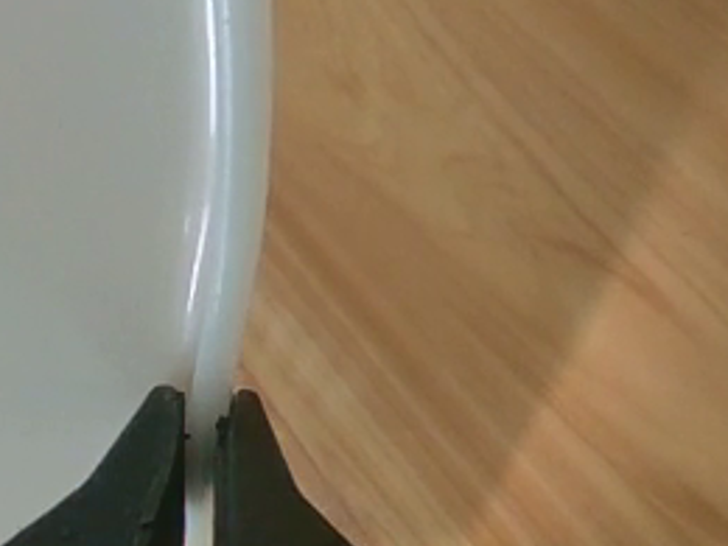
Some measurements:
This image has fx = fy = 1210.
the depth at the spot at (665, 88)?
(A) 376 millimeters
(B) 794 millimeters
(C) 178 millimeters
(C)
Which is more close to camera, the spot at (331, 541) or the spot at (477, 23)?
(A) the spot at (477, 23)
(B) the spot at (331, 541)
(B)
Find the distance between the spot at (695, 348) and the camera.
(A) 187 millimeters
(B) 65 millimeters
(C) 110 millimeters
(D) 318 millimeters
(A)
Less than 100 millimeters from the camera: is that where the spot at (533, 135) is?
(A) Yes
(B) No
(B)
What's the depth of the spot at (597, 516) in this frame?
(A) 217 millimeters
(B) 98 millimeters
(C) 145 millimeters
(A)
